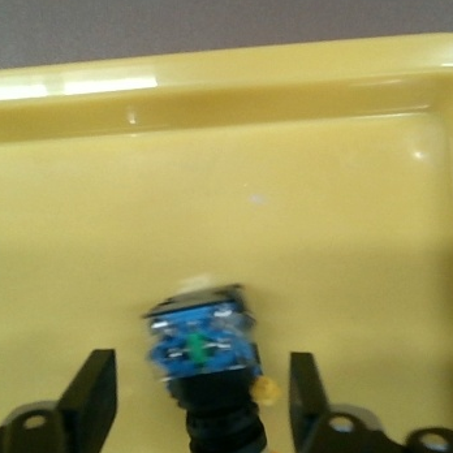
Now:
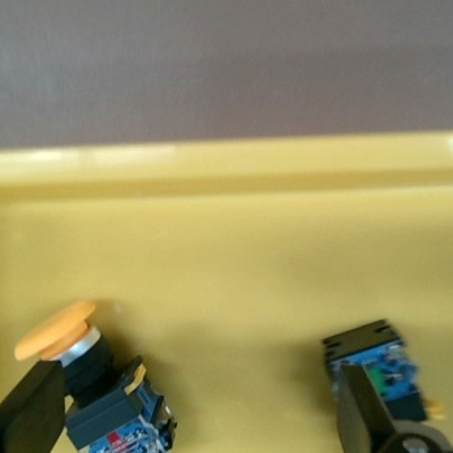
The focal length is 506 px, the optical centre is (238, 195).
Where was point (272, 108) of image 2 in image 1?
[83, 45]
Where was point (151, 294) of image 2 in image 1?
out of view
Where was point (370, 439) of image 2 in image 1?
on the gripper
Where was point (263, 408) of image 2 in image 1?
hidden
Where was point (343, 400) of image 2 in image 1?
on the gripper
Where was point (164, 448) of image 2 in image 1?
out of view
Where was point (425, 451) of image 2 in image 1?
on the gripper
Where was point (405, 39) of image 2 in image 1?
out of view
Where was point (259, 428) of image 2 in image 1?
hidden
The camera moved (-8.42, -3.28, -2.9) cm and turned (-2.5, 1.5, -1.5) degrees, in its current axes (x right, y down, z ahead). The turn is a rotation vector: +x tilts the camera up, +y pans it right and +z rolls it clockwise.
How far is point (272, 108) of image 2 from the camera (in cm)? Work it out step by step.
In image 1: (83, 45)
Lens distortion: small
Without the rotation = (83, 45) rotated by (2.5, -1.5, 1.5) degrees = (70, 15)
Parallax in x = 70 − 272 = -202 px
Pixels from centre = 70 − 238 = -168 px
Depth = (focal length × move right − pixels from centre × move ahead) / parallax = (506 × (-8.42) − (-168) × (-2.9)) / (-202) = (-4260.52 − 487.2) / (-202) = -4747.72 / (-202) = 23.5 cm
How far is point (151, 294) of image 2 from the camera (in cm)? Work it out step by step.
In image 1: out of view, so can't triangulate
Estimated depth ≈ 24.1 cm
